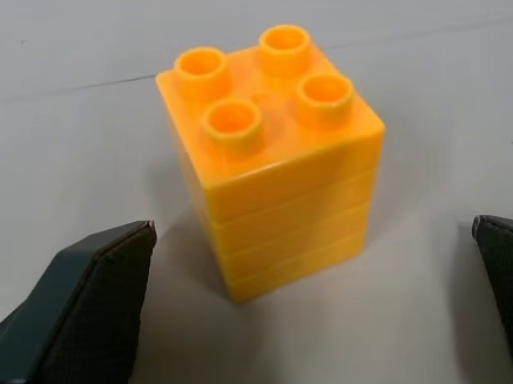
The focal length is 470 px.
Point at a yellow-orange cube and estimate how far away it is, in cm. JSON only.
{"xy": [272, 161], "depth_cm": 7.8}
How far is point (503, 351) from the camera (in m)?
0.10
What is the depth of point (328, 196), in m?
0.09
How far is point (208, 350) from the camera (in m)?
0.10
